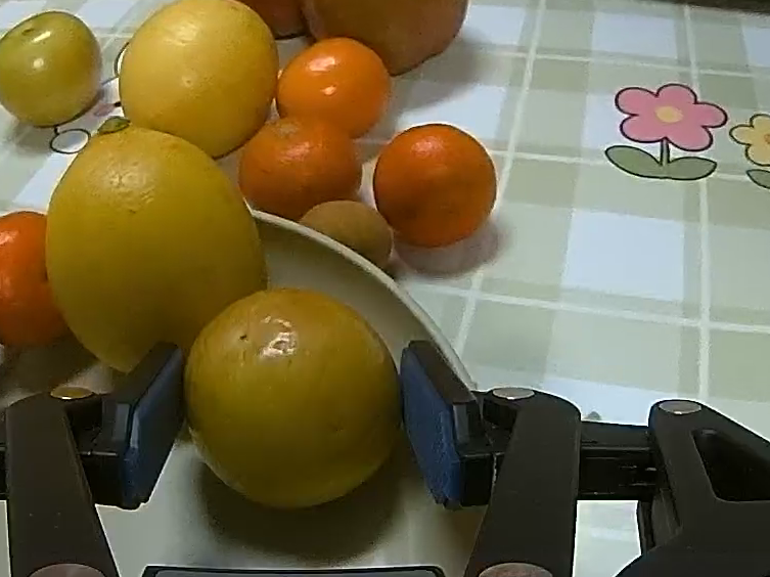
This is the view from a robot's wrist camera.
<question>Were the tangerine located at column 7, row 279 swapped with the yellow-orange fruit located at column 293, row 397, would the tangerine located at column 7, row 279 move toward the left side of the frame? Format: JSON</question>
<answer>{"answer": "no"}</answer>
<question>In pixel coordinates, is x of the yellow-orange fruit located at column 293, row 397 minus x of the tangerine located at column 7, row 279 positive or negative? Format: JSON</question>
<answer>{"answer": "positive"}</answer>
